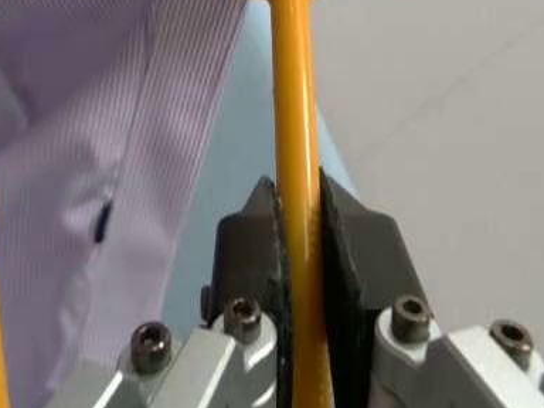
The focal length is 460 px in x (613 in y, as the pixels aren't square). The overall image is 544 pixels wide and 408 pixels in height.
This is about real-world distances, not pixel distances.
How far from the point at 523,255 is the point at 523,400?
1.826 feet

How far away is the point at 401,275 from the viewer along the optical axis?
96 millimetres

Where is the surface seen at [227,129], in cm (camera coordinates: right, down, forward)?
(-5.5, -6.9, 56.9)

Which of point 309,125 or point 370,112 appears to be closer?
point 309,125

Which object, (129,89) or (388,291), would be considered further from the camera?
(129,89)

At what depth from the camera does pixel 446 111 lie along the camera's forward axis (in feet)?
1.989

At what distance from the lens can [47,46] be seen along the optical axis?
0.178m

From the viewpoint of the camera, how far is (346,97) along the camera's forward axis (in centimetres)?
64.8

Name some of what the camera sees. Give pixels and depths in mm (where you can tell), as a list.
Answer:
- shirt (46, 84)
- yellow bar (296, 155): 121 mm

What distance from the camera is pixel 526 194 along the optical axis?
0.564 meters

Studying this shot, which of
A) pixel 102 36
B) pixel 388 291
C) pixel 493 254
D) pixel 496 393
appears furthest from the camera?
pixel 493 254

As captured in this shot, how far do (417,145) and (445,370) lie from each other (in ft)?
1.852

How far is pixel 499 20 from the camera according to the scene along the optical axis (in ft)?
1.989

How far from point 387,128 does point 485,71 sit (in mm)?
132

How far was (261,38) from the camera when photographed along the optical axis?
58.6 cm

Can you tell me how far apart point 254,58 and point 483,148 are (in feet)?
0.985

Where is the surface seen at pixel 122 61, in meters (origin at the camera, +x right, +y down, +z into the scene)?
(-0.059, -0.042, 0.180)

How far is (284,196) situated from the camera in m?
0.121
